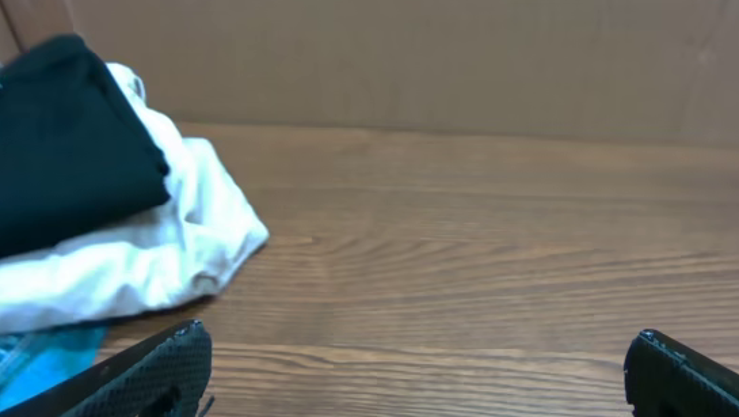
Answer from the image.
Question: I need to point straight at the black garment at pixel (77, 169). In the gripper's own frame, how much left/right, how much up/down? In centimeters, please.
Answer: 21.1 to the left; 3.5 down

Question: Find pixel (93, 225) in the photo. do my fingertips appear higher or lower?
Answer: lower

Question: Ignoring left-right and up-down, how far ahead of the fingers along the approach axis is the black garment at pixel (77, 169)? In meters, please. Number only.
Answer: 0.176

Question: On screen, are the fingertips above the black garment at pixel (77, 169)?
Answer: no

